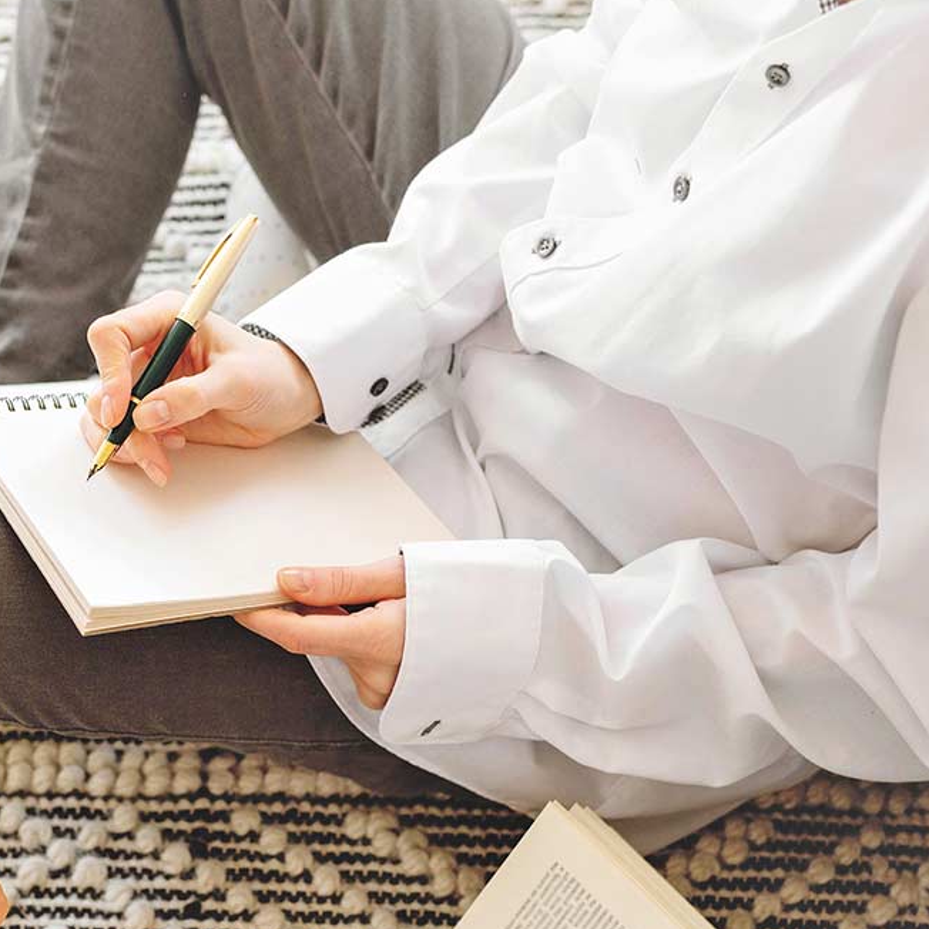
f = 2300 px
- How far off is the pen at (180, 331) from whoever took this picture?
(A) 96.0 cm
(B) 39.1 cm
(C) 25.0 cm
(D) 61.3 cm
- A
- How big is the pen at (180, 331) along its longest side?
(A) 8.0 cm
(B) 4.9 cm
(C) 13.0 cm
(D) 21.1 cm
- C
